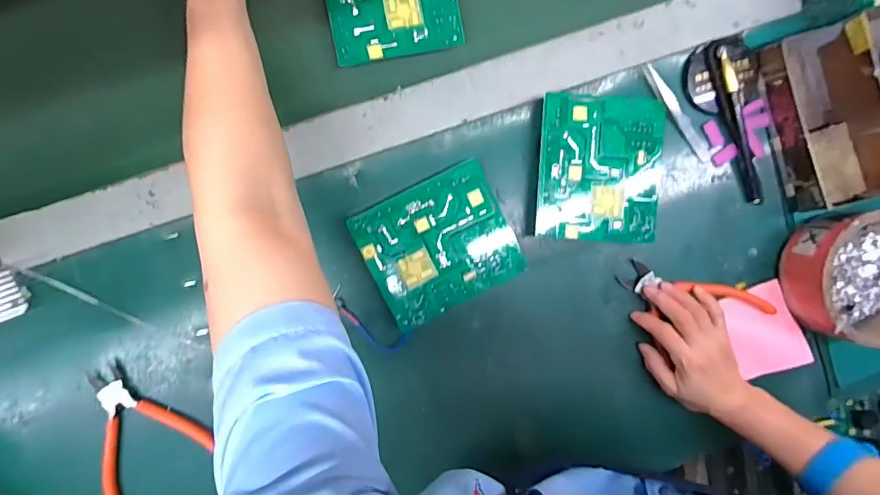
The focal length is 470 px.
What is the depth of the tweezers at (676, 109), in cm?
44.4
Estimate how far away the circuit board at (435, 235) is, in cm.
43.5
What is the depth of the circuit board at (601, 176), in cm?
43.8
